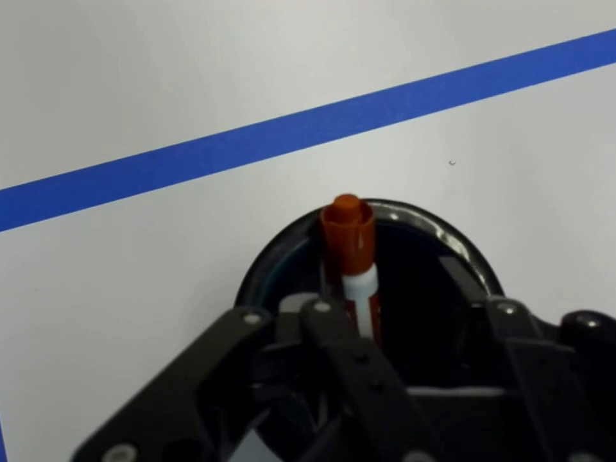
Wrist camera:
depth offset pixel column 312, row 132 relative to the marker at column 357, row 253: 13 centimeters
